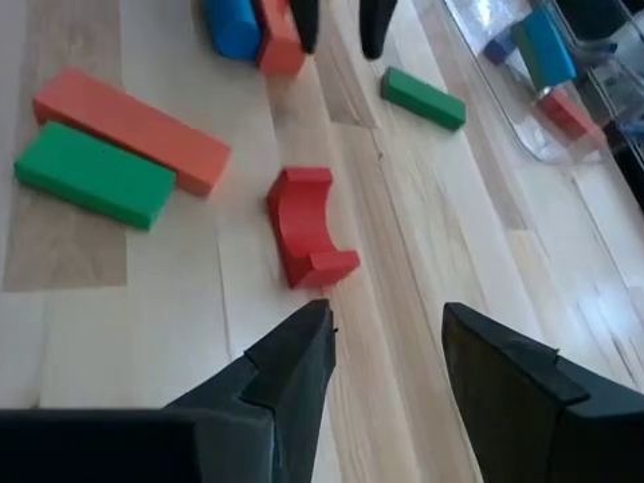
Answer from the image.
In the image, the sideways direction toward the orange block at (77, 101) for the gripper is left.
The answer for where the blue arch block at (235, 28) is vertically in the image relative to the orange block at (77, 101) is up.
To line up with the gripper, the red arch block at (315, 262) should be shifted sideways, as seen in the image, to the right.
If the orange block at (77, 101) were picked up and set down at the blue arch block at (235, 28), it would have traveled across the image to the right.
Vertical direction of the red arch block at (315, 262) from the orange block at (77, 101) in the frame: down
